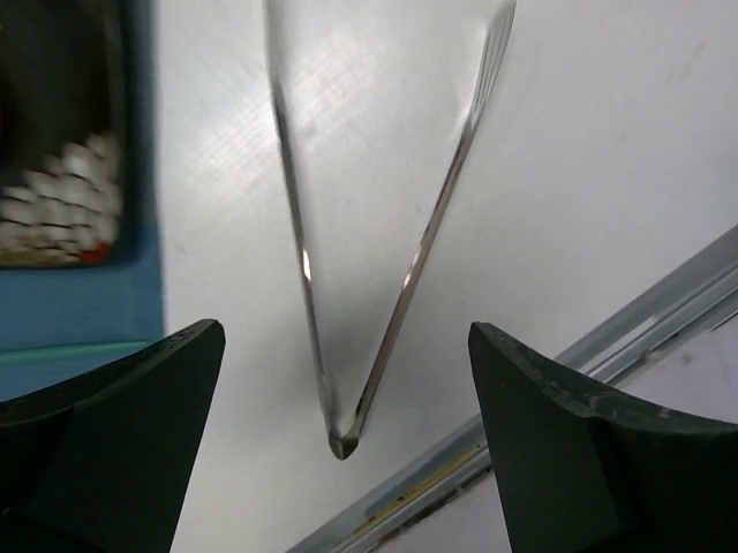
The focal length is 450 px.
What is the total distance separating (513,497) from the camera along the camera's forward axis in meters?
0.108

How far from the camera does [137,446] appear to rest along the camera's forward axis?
0.317ft

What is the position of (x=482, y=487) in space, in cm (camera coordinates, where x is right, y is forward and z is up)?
(8.3, 30.4, -14.0)

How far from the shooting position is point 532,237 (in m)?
0.279

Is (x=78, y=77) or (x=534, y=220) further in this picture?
(x=534, y=220)

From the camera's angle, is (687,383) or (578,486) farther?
(687,383)

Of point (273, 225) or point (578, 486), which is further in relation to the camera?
point (273, 225)

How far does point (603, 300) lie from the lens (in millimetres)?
289

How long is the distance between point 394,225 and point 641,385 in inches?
7.68

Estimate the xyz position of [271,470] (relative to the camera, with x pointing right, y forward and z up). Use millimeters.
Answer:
(-59, 299, -126)

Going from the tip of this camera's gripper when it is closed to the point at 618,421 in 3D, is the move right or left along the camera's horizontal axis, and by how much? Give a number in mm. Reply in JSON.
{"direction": "right", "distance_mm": 45}

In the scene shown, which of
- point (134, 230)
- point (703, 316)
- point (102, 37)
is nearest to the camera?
point (102, 37)

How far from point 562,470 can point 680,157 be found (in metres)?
0.273

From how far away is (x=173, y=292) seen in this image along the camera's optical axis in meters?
0.273

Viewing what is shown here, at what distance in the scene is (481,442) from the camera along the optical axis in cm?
30.3

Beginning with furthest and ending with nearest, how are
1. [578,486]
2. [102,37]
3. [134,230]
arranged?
[134,230] → [102,37] → [578,486]

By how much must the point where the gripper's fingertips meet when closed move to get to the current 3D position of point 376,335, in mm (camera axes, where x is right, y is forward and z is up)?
(16, 136, -18)

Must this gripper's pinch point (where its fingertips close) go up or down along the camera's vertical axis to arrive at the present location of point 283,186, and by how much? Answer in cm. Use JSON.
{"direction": "up", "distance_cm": 7.2}

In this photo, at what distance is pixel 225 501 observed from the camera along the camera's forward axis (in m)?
0.301

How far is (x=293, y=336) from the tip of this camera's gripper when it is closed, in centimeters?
13.9

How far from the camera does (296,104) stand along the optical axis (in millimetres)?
257

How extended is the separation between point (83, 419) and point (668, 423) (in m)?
0.095

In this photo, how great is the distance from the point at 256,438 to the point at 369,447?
74 millimetres

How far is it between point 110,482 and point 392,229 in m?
0.211

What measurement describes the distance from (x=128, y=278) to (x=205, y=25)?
151 mm

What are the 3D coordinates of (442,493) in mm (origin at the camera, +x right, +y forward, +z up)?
(56, 308, -146)

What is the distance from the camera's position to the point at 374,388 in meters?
0.292
